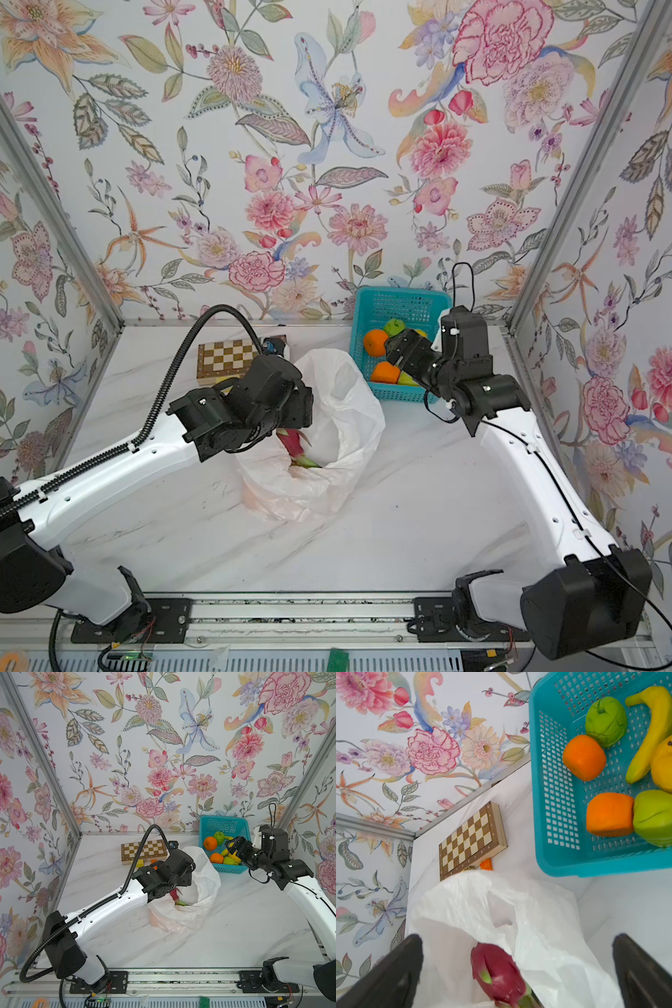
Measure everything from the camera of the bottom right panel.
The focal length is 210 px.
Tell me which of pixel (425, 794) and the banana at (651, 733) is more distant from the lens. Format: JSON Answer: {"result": "pixel (425, 794)"}
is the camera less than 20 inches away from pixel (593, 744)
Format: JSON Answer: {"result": true}
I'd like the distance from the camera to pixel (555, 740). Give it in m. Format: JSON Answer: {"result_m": 0.406}
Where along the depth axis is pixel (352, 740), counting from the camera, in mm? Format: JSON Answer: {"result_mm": 502}
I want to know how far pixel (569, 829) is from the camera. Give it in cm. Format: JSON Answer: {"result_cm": 36.4}
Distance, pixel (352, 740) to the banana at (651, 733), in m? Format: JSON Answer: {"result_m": 0.608}
